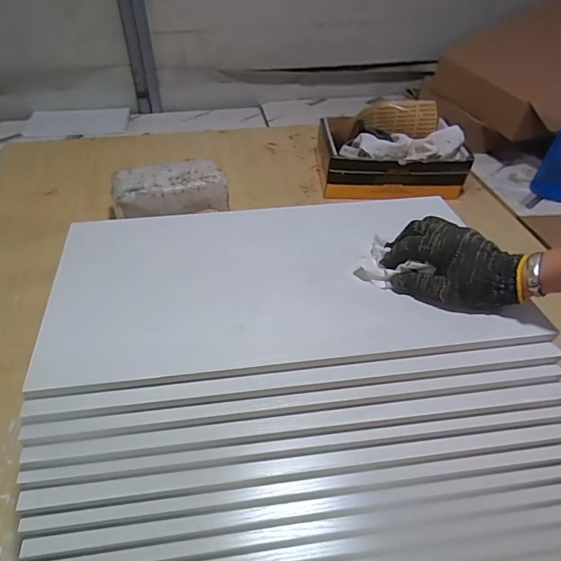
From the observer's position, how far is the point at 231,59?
134.4cm

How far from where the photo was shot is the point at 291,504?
0.36 m

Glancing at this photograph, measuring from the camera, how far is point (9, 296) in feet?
2.19

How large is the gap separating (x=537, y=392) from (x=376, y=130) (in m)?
0.83

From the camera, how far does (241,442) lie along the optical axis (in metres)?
0.37

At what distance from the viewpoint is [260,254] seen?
54.5 cm

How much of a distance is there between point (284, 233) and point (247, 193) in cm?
41.5

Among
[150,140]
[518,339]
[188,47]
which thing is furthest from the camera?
[188,47]

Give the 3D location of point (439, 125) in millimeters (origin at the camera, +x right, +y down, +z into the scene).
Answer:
(397, -380, 1123)

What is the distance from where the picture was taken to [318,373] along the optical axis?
40.4cm

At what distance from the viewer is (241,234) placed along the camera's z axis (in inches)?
22.19

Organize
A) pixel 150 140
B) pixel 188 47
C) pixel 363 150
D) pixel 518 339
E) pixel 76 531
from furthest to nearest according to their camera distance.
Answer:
1. pixel 188 47
2. pixel 150 140
3. pixel 363 150
4. pixel 518 339
5. pixel 76 531

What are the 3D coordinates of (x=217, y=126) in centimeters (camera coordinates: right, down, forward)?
(-20.1, -45.3, 129.2)

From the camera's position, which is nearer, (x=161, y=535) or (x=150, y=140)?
(x=161, y=535)

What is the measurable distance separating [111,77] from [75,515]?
1270mm

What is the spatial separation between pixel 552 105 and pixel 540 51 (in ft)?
0.51

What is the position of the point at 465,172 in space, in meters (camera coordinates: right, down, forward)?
(0.393, -0.221, 0.938)

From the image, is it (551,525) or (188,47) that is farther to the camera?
(188,47)

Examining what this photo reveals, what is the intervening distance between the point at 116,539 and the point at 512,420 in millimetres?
418

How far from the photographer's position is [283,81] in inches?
55.37

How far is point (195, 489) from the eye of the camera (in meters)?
0.35

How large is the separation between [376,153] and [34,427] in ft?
2.64

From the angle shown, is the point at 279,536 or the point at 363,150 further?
the point at 363,150
